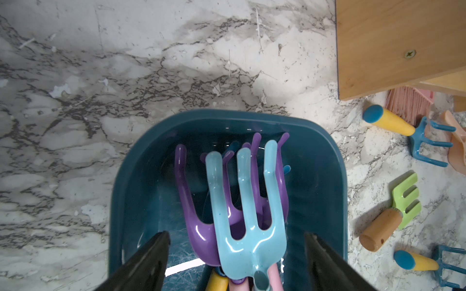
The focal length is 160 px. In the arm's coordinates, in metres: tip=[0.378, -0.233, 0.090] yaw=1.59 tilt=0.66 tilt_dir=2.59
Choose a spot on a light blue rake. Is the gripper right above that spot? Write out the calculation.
Light blue rake: at (247, 226)
Going straight down, the gripper lands at: (226, 230)
Error right in the image ≈ 0.015 m
Error up in the image ≈ 0.001 m
Image right, in the arm's axes = (cos(yaw), sin(yaw)) = (cos(1.59), sin(1.59)) = (-0.019, 1.000)
Image up, in the arm's axes = (-sin(yaw), cos(yaw)) = (-1.000, -0.019)
Move = error right × image right + error up × image up = 0.015 × (-0.019, 1.000) + 0.001 × (-1.000, -0.019) = (-0.001, 0.015) m
Goal = tip + move = (0.378, -0.233) + (-0.001, 0.015) = (0.377, -0.218) m
Length of the move = √((-0.001)² + 0.015²) = 0.015 m
Lined up (within 0.02 m)? 0.015 < 0.02, so yes
